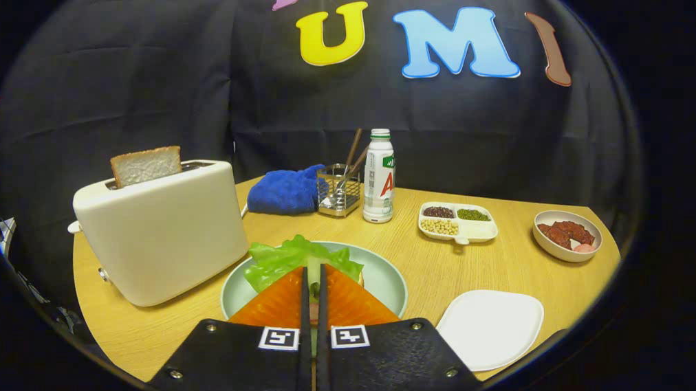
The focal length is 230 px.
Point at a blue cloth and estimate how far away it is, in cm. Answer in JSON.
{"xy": [285, 190], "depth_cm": 50.1}
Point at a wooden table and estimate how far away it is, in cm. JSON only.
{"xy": [439, 267], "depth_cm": 27.9}
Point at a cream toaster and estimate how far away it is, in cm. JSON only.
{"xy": [165, 236], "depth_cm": 20.8}
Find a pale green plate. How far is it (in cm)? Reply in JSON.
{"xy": [386, 282], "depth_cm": 25.1}
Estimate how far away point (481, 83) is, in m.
0.45
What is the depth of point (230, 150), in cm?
112.6
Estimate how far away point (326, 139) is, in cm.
78.4
